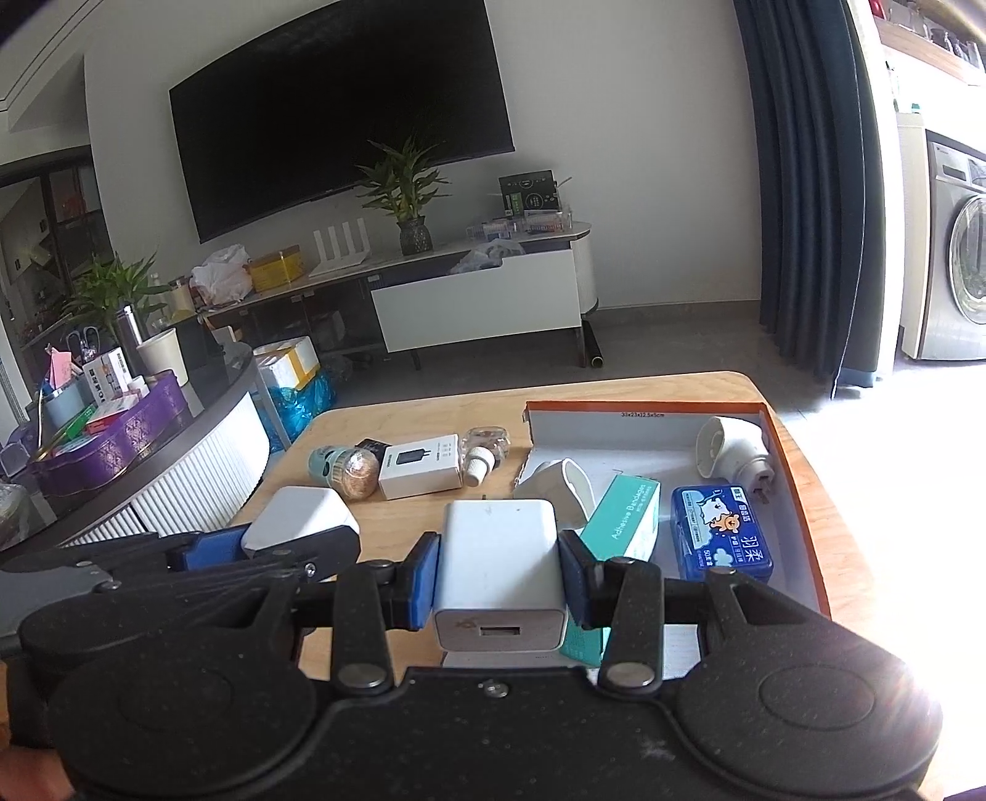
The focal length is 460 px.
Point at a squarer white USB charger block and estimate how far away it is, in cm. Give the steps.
Pixel: (498, 591)
Edges: (438, 576), (561, 575)
Span in the image = √((561 - 438)² + (576 - 575)²) = 123 px
True span ≈ 3.2 cm
Distance from the camera = focal length × true span / span in the image = 460 × 3.2 / 123 = 12.0 cm
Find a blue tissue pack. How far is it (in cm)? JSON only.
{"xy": [717, 532], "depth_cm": 26.9}
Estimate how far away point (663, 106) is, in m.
1.207
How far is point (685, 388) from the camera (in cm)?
49.9
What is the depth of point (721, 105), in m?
1.151
